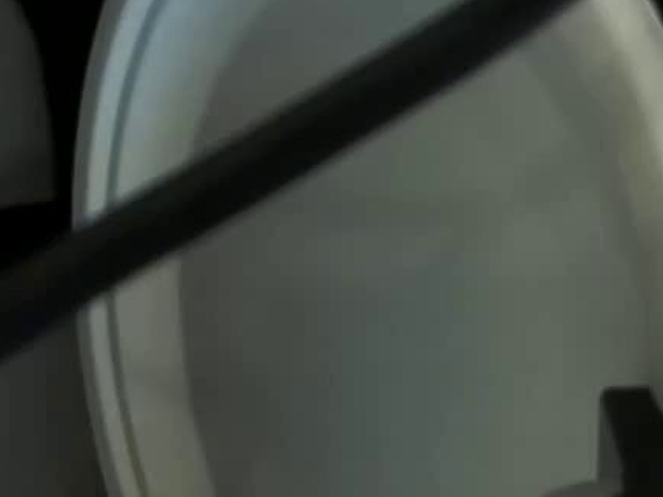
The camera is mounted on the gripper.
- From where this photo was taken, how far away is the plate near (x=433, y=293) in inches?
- 8.9 in
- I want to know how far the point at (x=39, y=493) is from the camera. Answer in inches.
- 19.6 in
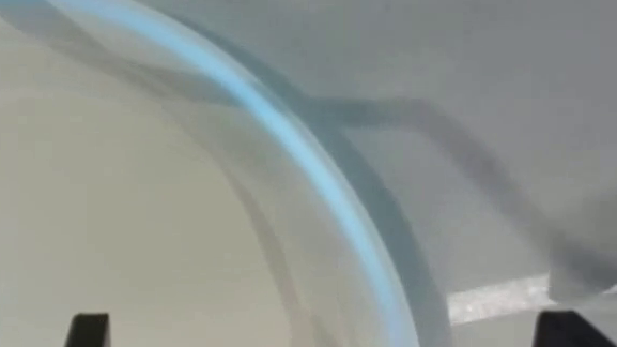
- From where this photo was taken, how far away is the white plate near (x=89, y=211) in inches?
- 9.1 in
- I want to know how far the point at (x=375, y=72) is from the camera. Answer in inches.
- 7.6 in
